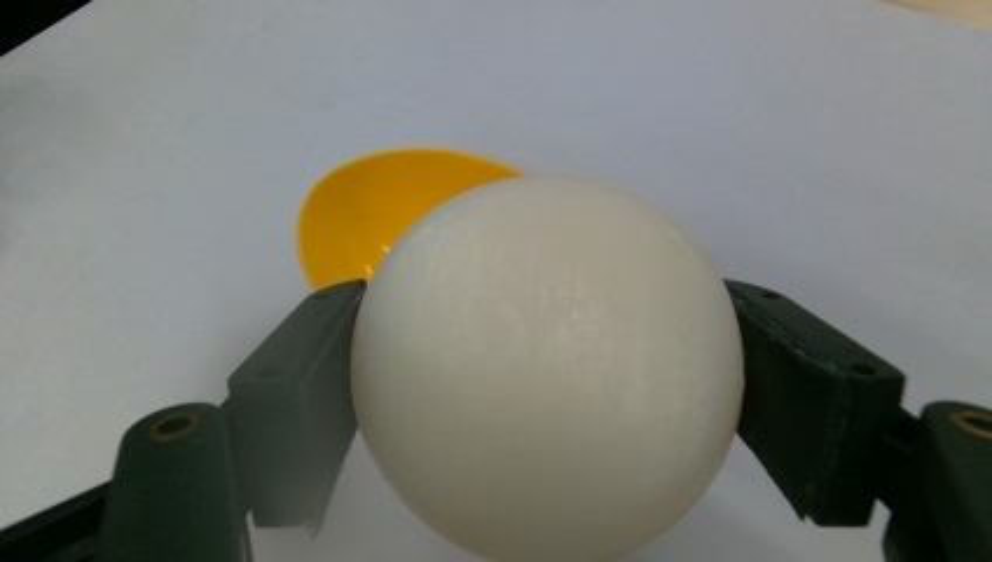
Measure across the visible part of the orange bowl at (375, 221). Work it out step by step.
True span ≈ 6.4 cm
Edges: (300, 258), (457, 152)
Span in pixels = √((457 − 300)² + (258 − 152)²) = 189 px
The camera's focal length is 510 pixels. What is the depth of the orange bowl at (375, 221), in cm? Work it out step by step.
Depth = focal length × true span / span in pixels = 510 × 6.4 / 189 = 17.3 cm
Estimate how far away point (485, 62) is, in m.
0.276
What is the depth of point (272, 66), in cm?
30.3
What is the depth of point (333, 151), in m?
0.263
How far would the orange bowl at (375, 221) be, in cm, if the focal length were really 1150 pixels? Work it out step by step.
Depth = focal length × true span / span in pixels = 1150 × 6.4 / 189 = 38.9 cm
